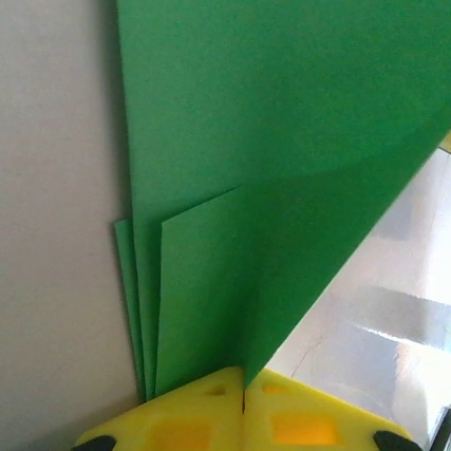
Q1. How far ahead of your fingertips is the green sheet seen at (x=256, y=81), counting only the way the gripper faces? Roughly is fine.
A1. 8 millimetres.

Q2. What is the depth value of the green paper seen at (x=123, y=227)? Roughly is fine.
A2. 69 millimetres.

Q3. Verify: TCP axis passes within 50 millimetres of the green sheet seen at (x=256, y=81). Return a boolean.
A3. False

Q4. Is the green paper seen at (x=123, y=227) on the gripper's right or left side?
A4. Left.

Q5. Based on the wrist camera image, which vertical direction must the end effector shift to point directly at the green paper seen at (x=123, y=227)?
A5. Up.

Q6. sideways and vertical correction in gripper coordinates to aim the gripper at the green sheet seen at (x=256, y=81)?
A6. Right: 2 millimetres, up: 65 millimetres.

